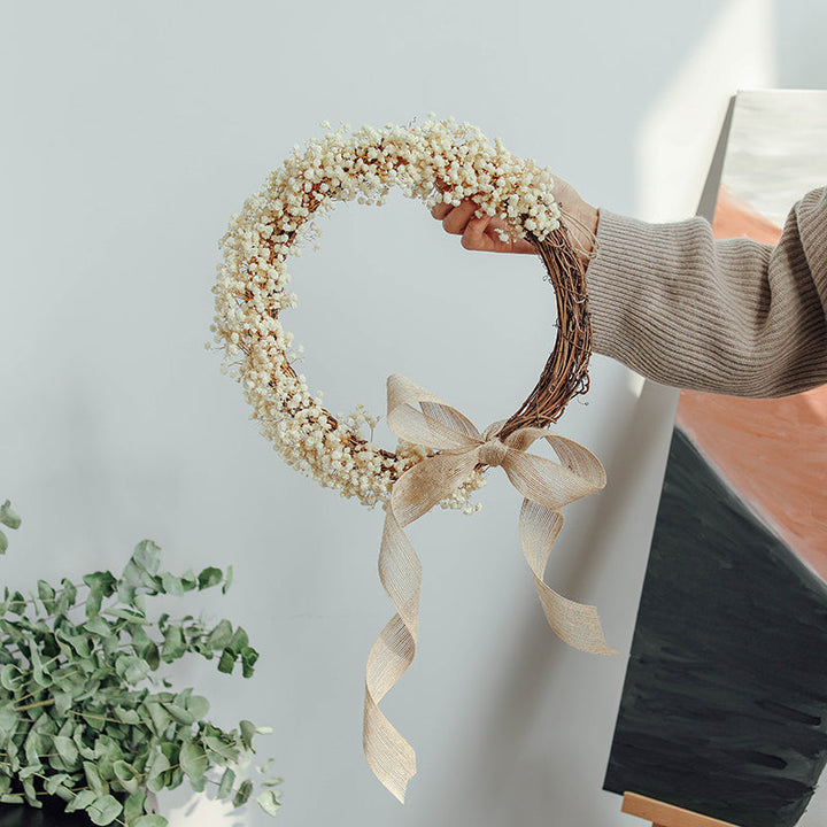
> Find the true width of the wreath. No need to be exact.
0.29 metres
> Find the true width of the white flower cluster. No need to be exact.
0.29 metres
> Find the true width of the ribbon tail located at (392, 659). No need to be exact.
0.04 metres
